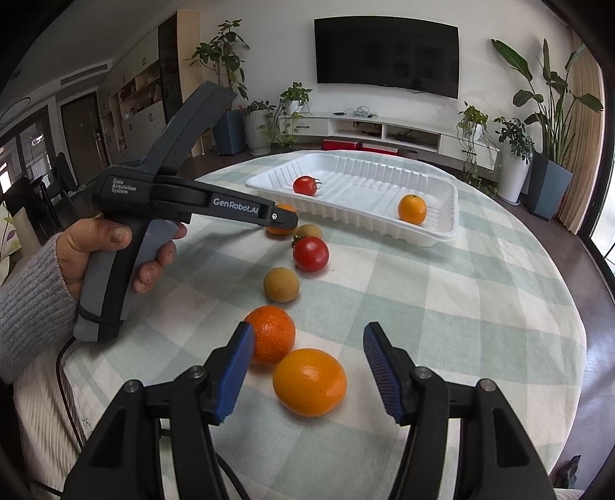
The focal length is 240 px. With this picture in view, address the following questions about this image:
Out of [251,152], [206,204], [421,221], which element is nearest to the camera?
[206,204]

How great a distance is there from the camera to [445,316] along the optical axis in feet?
0.555

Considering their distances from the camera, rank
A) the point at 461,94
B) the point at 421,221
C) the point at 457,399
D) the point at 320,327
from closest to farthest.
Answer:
the point at 457,399, the point at 320,327, the point at 421,221, the point at 461,94

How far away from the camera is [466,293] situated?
0.185 metres

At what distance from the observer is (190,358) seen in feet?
0.484

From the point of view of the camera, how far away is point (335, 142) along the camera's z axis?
2044mm

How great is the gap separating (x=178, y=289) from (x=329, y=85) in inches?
97.08

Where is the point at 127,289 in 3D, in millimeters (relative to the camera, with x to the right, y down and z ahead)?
(-126, 15, 129)

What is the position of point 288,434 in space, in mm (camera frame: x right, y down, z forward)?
(-11, 96, 112)

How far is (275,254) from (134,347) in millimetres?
162

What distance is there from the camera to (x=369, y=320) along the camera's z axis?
0.173m

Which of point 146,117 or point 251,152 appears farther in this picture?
point 146,117

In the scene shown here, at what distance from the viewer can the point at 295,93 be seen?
184.7 cm

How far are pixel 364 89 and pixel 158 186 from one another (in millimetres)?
2403

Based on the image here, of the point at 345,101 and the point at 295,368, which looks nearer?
the point at 295,368

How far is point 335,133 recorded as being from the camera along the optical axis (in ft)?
6.580

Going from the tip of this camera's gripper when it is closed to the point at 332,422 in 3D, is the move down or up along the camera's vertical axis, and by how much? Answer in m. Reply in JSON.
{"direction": "down", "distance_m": 0.054}

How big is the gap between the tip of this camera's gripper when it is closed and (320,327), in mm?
43

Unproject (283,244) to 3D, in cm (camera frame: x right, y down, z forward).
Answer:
(-2.6, -2.4, 25.0)

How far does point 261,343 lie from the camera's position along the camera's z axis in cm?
13.4

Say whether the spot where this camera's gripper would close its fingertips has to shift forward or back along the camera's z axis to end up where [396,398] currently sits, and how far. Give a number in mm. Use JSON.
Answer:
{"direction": "back", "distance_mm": 60}

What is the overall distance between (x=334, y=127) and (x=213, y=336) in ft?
7.705

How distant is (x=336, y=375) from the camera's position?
11.3 centimetres

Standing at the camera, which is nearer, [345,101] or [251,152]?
[345,101]

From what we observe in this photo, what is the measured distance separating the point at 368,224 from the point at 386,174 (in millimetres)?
181

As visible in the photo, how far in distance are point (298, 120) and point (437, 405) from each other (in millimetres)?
2453

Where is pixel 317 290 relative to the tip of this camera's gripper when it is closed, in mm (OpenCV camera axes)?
(7, -18, 70)
